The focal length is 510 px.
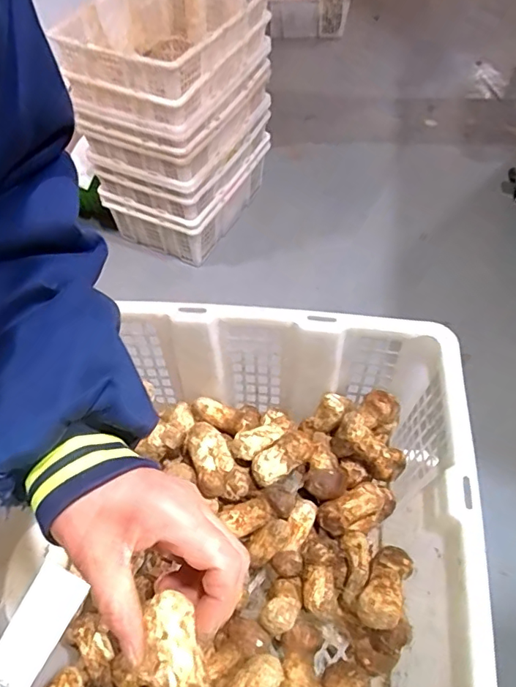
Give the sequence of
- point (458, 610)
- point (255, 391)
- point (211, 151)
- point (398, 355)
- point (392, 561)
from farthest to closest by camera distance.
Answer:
point (211, 151)
point (255, 391)
point (398, 355)
point (392, 561)
point (458, 610)

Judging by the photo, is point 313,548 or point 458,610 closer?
point 458,610

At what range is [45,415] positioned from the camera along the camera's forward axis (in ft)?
0.803

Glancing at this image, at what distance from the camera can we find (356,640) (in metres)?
0.427

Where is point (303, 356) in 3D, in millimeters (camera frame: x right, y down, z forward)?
(42, 18, 507)

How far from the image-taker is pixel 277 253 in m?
1.818

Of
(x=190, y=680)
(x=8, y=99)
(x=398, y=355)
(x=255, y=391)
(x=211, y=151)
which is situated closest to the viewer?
(x=190, y=680)

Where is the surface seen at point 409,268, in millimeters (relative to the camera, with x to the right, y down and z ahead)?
(519, -237, 1871)

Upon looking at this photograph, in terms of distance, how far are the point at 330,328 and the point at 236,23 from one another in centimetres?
116.4

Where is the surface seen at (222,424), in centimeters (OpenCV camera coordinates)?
(-4.0, 9.1, 53.5)

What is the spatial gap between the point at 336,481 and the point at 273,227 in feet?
5.022

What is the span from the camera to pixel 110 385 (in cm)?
25.6

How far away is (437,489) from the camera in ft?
1.262

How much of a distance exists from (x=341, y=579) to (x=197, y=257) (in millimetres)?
1240

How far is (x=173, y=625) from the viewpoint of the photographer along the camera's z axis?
0.228m

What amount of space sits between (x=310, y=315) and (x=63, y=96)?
25.7 cm

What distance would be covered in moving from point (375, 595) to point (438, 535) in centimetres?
7.3

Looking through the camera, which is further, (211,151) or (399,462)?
(211,151)

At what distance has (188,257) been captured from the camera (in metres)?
1.591

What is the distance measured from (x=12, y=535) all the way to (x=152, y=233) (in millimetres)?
1293

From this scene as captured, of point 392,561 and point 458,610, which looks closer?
point 458,610

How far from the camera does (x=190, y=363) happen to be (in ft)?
1.691

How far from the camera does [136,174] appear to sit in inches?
56.53
